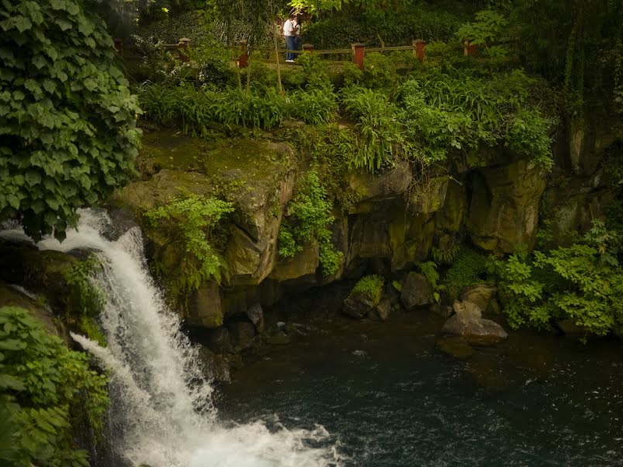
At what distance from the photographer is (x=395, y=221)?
52.5 ft

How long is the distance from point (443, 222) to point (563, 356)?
15.3 feet

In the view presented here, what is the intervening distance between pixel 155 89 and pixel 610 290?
11.7m

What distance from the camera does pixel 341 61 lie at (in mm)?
17114

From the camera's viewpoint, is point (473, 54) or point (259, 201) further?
point (473, 54)

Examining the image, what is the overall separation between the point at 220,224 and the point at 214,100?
352 cm

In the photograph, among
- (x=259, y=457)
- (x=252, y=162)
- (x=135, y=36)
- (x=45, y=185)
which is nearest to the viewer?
(x=45, y=185)

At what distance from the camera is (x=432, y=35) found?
70.5ft

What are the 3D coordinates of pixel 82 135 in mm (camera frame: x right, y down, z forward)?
(-3322, -1416, 9004)

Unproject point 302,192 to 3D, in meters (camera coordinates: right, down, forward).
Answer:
(-0.20, -0.90, 13.73)

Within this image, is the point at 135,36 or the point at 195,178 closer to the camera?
the point at 195,178

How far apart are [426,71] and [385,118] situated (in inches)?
120

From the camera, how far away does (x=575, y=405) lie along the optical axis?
12856 mm

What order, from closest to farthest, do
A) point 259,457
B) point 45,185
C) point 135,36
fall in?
point 45,185
point 259,457
point 135,36

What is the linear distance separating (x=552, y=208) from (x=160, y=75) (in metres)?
11.2

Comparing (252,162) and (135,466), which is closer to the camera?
(135,466)

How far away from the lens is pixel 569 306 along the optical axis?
50.4 ft

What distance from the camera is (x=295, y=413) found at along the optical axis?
12191 millimetres

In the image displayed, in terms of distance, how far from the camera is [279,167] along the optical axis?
42.2ft

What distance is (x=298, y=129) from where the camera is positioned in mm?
13989

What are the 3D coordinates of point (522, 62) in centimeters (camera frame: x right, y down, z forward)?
(595, -481, 1775)

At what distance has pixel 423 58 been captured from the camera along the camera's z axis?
17741 mm

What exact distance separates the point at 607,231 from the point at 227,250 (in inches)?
392
